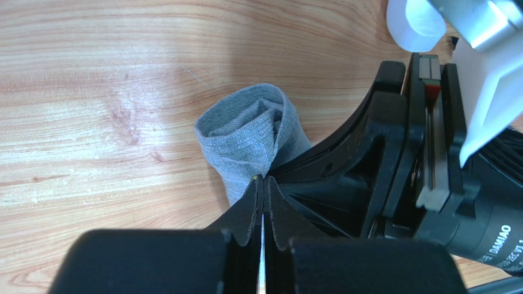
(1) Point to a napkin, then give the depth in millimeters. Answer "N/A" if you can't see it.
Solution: column 255, row 134, 148 millimeters
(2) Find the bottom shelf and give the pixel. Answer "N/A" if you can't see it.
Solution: N/A
